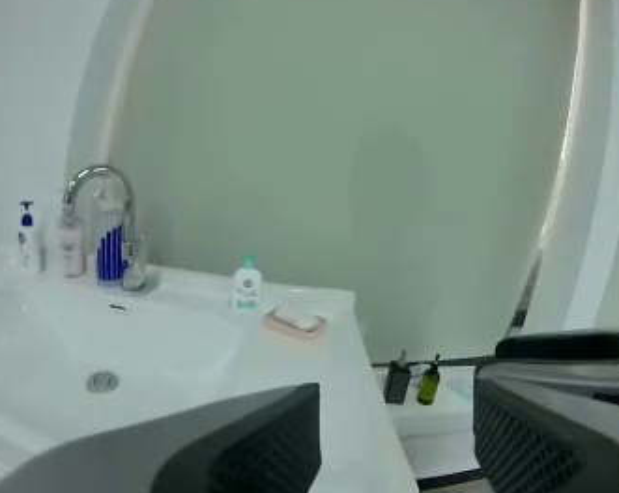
depth reading for the soap at (296,320): 0.564 meters
depth at the spot at (548,338): 0.127 meters
distance the spot at (393,370) to the soap at (296,320): 0.432 meters
